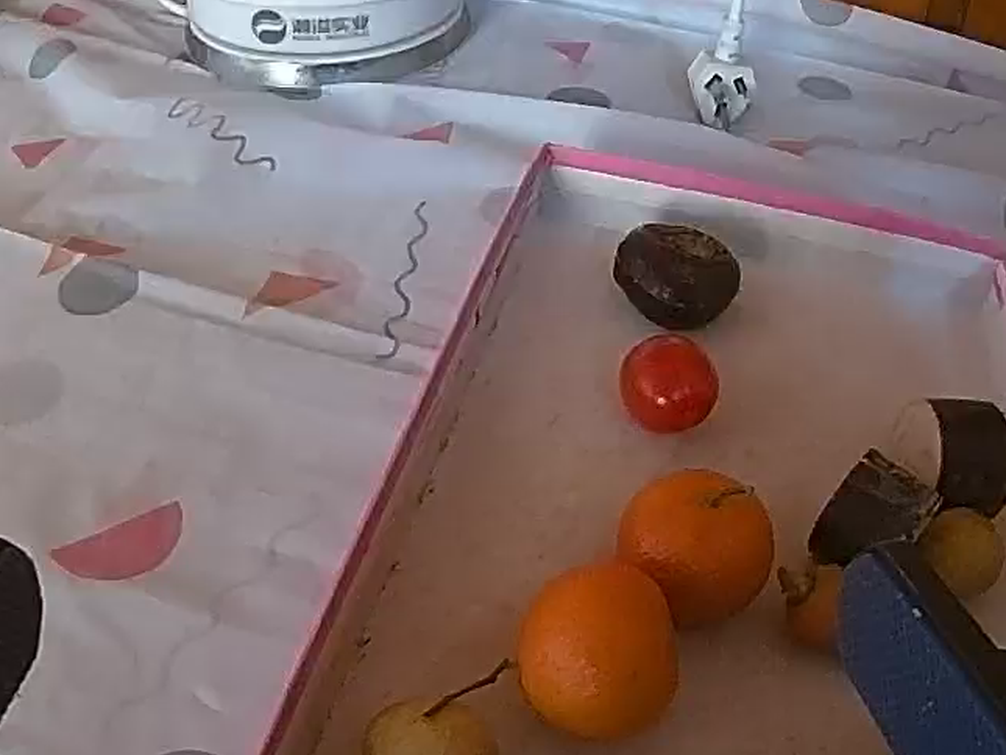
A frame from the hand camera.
**How wide does the hand have to open to take the small red fruit seen at [665, 381]? Use millimetres.**
28

**Estimate how far the small red fruit seen at [665, 381] lies from the orange seen at [596, 655] in the physical scene. Use millimetres.**
101

**farther from camera: the small red fruit seen at [665, 381] or the orange seen at [596, 655]?**
small red fruit

